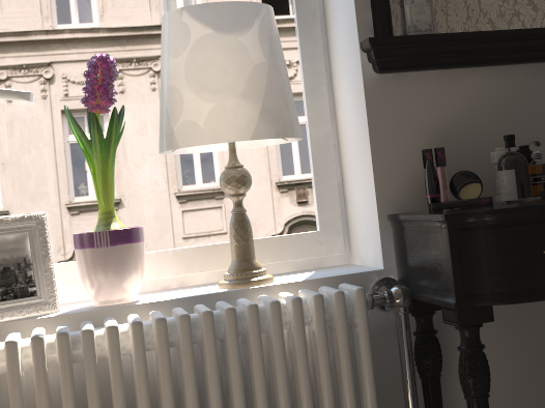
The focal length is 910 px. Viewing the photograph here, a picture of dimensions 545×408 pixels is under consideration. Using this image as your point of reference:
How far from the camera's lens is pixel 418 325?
2.14m

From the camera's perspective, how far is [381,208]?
7.16 ft

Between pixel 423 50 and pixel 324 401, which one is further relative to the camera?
pixel 423 50

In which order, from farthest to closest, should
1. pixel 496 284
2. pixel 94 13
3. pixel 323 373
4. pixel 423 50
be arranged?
pixel 94 13 → pixel 423 50 → pixel 323 373 → pixel 496 284

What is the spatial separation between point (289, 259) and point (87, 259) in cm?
54

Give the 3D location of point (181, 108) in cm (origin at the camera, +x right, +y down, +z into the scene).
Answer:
(-20, -22, 207)

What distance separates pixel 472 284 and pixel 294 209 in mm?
668

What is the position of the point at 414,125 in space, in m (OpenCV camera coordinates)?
(0.35, -0.19, 2.20)

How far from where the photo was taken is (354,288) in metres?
2.01

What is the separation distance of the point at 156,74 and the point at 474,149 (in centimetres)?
82

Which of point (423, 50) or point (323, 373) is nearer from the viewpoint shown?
point (323, 373)

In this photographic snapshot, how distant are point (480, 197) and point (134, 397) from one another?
36.9 inches

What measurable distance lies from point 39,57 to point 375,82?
82 cm

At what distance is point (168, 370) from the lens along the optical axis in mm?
1908

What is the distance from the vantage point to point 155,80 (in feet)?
7.63

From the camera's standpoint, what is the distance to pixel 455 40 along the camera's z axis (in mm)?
2161

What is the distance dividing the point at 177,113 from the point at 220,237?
409 mm

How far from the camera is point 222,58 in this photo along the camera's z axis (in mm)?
2045

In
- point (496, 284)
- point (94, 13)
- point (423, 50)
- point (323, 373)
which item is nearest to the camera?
point (496, 284)

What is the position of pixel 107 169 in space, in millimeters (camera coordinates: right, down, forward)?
(-372, -81, 2124)

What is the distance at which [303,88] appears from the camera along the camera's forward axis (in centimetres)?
241

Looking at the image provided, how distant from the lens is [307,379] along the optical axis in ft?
6.46
